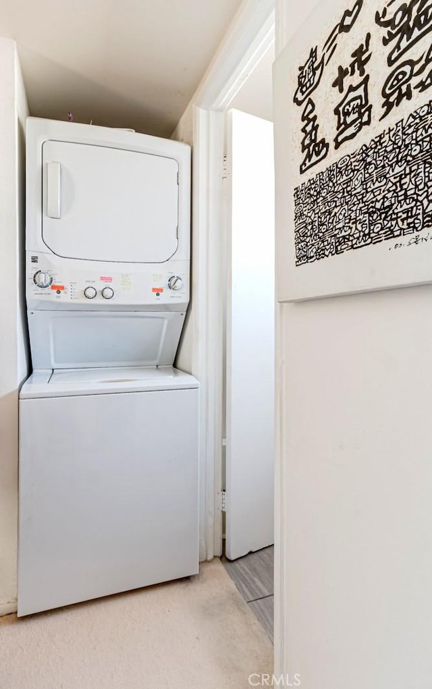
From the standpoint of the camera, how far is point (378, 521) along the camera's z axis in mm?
716

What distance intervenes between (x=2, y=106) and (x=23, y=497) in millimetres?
1578

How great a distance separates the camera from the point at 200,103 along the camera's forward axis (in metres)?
1.79

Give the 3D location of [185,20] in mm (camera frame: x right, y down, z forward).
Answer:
(-115, -1217, 1383)

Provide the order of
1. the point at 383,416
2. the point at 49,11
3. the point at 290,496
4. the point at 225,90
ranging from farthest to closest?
the point at 225,90
the point at 49,11
the point at 290,496
the point at 383,416

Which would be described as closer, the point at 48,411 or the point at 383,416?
the point at 383,416

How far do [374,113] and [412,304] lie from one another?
1.18 feet

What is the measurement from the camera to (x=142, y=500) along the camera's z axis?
1.65m

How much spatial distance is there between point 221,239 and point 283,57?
979 millimetres

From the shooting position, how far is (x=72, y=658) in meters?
1.33

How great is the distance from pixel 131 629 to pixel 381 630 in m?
1.15

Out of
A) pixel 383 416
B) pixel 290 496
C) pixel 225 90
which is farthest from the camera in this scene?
pixel 225 90

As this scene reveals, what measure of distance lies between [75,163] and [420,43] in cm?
152

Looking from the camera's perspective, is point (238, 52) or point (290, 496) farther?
point (238, 52)

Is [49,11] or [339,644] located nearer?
[339,644]

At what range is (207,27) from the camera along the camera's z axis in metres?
1.42

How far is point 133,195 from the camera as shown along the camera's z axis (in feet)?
5.92

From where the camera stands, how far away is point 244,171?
189 cm

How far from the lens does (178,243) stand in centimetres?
190

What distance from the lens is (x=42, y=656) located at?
1.34 m

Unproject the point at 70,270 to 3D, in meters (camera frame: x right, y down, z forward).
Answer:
(-0.67, -0.34, 1.71)

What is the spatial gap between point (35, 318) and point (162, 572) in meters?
1.31

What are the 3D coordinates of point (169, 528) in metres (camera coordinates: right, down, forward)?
(-0.22, 0.85, 1.70)
